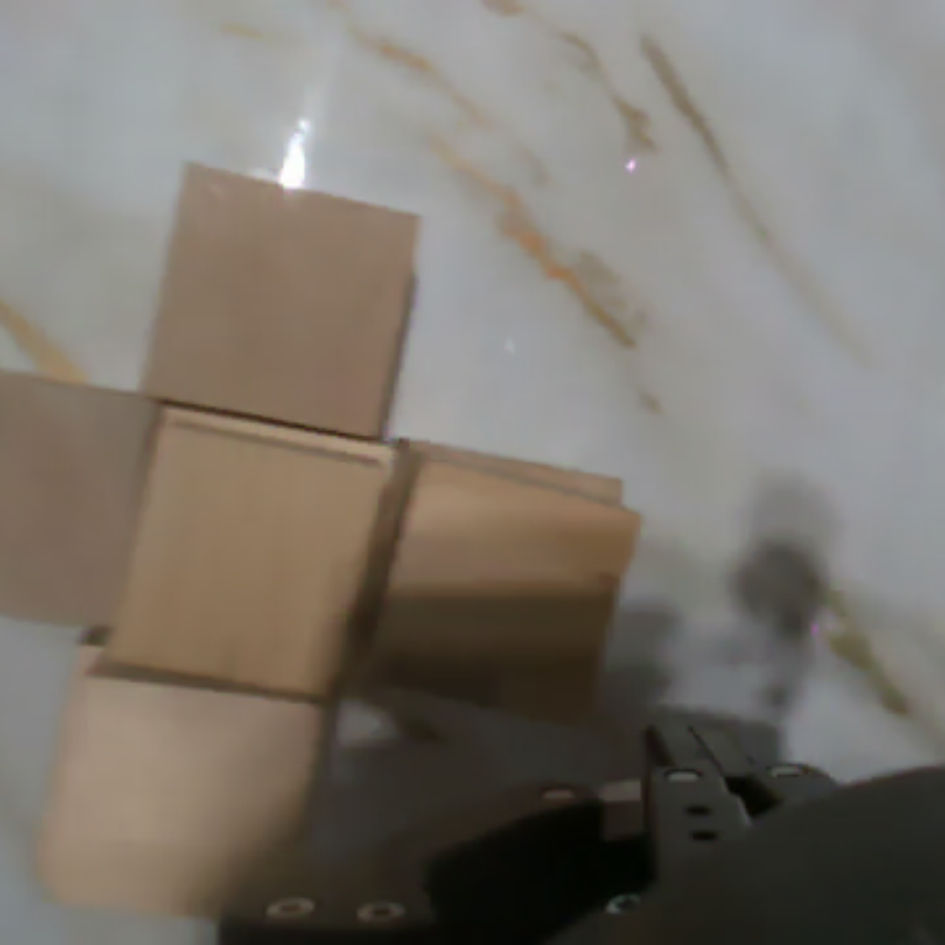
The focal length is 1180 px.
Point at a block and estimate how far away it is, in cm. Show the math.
Pixel: (282, 303)
Edges: (163, 279), (402, 327)
Span in pixels = sqrt((402 - 163)^2 + (327 - 279)^2) = 244 px
Actual span ≈ 5.9 cm
Distance = focal length * actual span / span in pixels = 1180 * 5.9 / 244 = 28.5 cm
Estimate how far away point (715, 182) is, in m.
0.365
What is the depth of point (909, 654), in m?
0.382
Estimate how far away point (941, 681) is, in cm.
38.4
